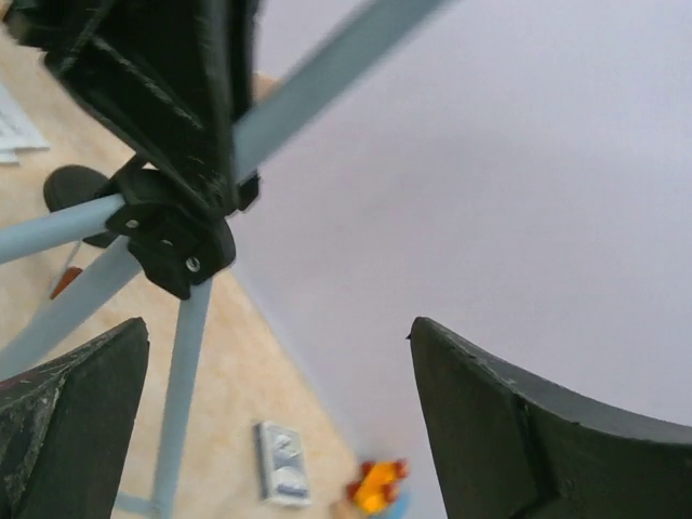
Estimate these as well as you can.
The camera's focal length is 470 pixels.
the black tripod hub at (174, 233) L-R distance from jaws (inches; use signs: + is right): -1.7
